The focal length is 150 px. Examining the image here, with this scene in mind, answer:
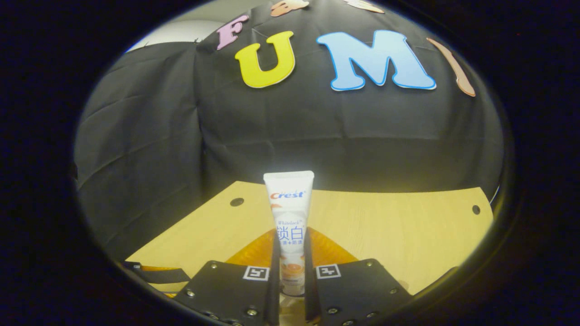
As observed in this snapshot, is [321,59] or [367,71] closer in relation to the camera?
[367,71]

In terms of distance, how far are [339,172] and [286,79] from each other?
44.9cm

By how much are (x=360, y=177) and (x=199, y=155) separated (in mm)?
889

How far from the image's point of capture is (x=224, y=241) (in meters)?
0.294

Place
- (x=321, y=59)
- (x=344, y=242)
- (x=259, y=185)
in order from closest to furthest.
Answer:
(x=344, y=242) < (x=321, y=59) < (x=259, y=185)

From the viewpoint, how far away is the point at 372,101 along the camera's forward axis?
1.144ft

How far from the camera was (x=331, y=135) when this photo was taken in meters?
0.467

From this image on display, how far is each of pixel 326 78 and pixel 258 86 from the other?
28.5 cm

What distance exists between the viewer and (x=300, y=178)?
0.366 ft

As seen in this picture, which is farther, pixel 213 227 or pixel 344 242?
pixel 213 227

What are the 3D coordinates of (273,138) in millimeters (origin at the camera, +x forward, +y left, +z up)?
(576, 68, 133)

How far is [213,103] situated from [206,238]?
740 mm

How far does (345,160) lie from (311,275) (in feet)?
1.500

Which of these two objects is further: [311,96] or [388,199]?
[311,96]

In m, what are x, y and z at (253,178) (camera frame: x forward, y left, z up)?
(0.701, 0.186, -0.063)

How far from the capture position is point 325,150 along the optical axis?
19.58 inches

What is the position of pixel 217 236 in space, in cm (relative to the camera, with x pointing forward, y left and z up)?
(31.3, 19.6, -21.1)

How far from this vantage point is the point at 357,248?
0.230 m

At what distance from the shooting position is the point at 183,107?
2.063 feet

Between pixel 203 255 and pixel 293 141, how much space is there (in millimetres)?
517

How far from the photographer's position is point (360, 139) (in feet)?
1.378

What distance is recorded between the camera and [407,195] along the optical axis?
33.9 cm

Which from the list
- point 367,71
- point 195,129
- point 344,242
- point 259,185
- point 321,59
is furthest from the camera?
point 195,129
